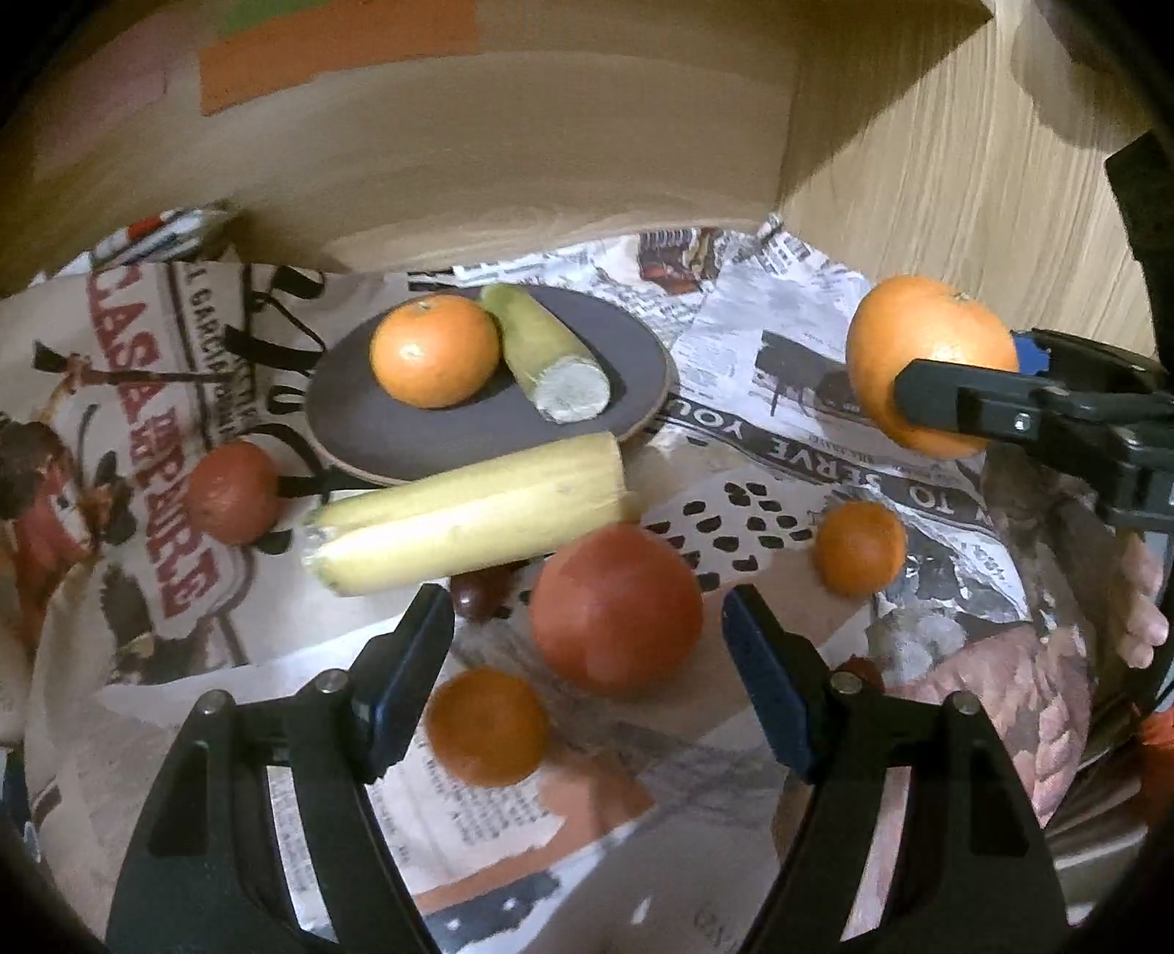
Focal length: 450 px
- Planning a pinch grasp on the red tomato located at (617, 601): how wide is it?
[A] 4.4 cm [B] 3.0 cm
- A
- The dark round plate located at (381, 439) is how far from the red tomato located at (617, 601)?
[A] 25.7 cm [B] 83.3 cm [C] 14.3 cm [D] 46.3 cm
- C
